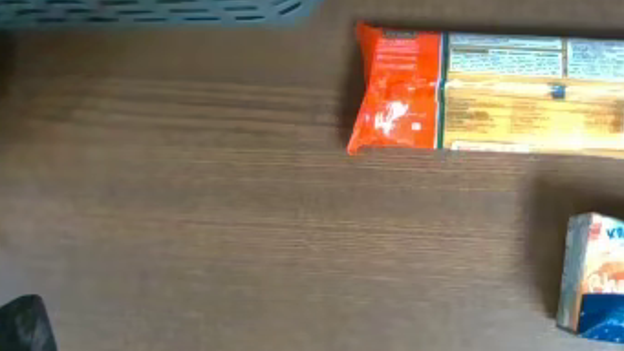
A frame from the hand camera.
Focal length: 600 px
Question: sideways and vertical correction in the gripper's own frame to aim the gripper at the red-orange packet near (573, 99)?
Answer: 15cm right, 8cm down

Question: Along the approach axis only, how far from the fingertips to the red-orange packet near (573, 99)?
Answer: 29cm

